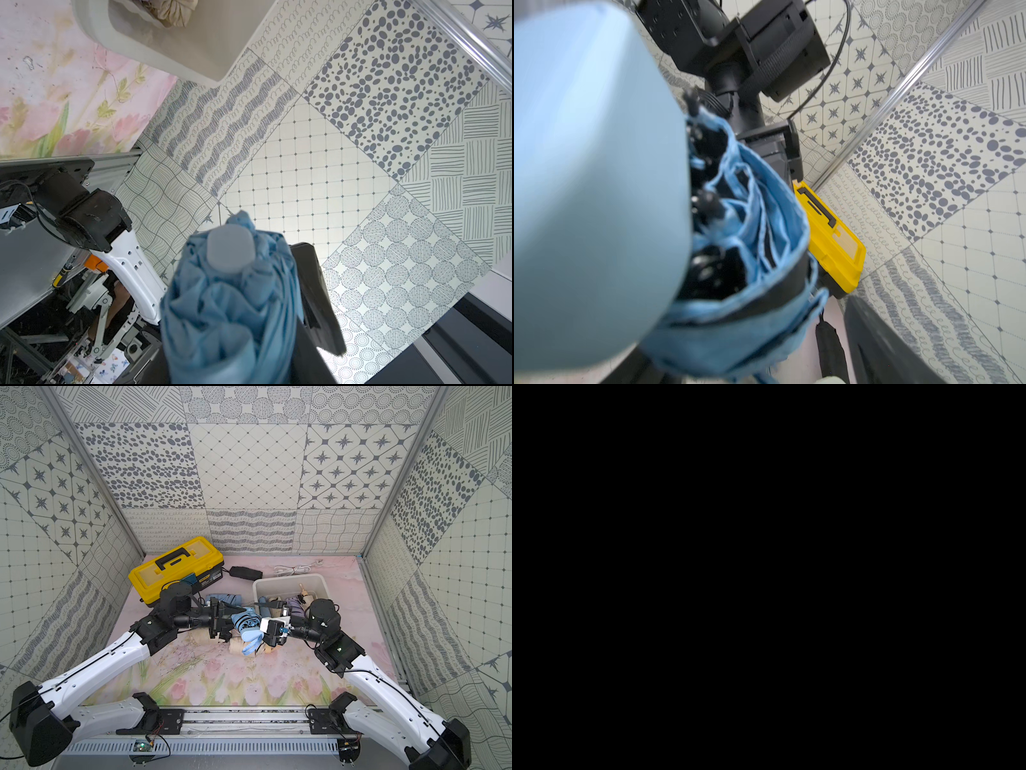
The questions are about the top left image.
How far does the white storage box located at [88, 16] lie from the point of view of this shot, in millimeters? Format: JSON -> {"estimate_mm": 115}
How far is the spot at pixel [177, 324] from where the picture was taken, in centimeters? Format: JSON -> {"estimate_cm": 6.6}
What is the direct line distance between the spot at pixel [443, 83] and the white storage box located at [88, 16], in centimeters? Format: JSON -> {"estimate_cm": 79.3}
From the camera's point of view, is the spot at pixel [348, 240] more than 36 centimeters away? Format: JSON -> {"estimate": true}
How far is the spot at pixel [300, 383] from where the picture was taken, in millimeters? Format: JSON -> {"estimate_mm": 69}
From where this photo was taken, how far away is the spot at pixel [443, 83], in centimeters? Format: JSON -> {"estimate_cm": 65.5}
